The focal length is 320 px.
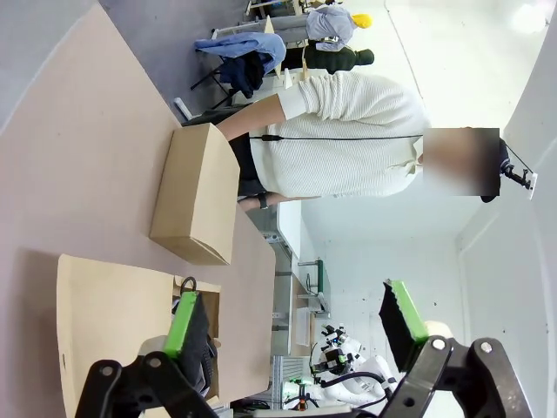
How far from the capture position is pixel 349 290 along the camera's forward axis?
12.257 feet

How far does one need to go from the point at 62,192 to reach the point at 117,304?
16.3 centimetres

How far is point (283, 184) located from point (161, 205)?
52.9 centimetres

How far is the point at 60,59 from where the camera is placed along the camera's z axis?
0.322m

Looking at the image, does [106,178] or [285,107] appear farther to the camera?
[285,107]

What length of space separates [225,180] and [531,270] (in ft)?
8.869

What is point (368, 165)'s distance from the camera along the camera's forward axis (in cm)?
93.2

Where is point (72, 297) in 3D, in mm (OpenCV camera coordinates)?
(-224, 91, 285)

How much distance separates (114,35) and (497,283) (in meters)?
3.444

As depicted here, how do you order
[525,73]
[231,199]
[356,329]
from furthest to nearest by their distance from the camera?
[356,329] > [525,73] > [231,199]

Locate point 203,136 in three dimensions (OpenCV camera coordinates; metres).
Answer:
(-0.145, -0.149, 0.587)

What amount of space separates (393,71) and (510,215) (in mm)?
1866

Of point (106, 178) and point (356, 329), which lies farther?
point (356, 329)

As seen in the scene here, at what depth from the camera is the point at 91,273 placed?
31.5cm

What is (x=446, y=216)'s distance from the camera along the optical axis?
3354mm

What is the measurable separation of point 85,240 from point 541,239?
2873mm

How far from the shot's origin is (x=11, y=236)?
262 millimetres

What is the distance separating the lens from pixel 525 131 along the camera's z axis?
2164 millimetres

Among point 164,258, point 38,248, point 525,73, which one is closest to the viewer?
point 38,248

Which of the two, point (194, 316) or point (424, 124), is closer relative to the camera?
point (194, 316)

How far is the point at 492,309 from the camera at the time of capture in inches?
102.31

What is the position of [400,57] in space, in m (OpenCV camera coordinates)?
(1.282, -1.630, 2.863)

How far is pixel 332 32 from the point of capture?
2.518 metres
